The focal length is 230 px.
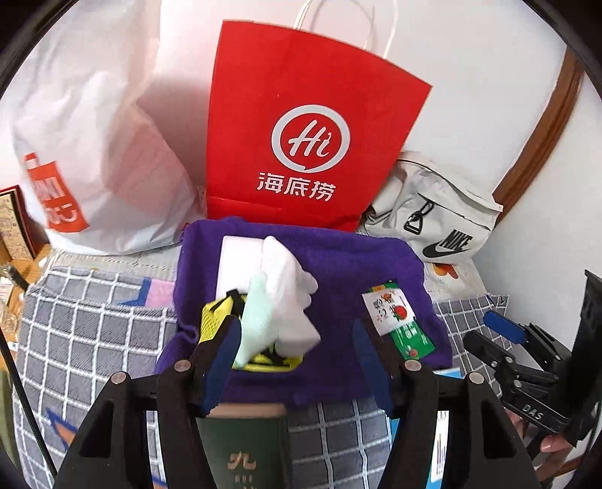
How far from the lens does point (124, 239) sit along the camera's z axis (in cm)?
21.4

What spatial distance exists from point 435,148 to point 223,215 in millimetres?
423

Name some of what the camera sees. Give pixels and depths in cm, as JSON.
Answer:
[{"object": "white glove", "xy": [282, 296], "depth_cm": 19.8}, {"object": "yellow pouch", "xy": [214, 316], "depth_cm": 20.3}, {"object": "purple towel", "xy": [338, 259], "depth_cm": 34.0}]

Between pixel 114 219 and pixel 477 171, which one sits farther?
pixel 477 171

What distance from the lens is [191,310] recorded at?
21.3cm

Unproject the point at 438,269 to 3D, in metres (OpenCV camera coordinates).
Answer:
(0.295, 0.016, 0.420)

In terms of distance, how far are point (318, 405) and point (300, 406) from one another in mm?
20

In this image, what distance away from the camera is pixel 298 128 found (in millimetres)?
213

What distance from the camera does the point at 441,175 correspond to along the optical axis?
0.953ft

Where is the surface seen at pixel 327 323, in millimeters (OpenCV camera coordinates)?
(37, 76, 277)

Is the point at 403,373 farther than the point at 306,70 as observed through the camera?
No

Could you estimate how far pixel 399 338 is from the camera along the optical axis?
0.922ft

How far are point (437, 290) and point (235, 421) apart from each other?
396 mm

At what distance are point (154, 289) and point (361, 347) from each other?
0.795ft

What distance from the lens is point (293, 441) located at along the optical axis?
18.5 centimetres

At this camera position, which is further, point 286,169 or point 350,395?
point 286,169

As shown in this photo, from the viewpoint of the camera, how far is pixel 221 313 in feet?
0.670

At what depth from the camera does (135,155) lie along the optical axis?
0.523 feet
